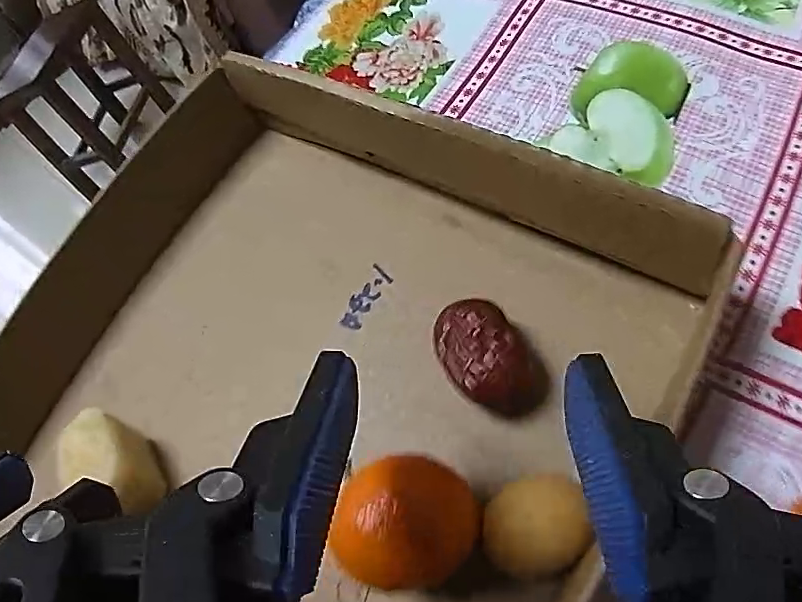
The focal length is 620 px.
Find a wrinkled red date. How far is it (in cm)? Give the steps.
Location: (480, 350)
Endpoints: (445, 309), (529, 409)
Size in the image = √((529 − 445)² + (409 − 309)²) = 131 px
Physical size ≈ 3.6 cm
Depth = focal length × physical size / size in the image = 620 × 3.6 / 131 = 17.0 cm
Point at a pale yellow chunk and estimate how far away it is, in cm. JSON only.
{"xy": [102, 449], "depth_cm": 15.5}
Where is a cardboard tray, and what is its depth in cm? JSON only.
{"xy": [186, 309], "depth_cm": 21.2}
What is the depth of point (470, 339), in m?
0.16
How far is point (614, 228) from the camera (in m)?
0.16
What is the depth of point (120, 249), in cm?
22.0
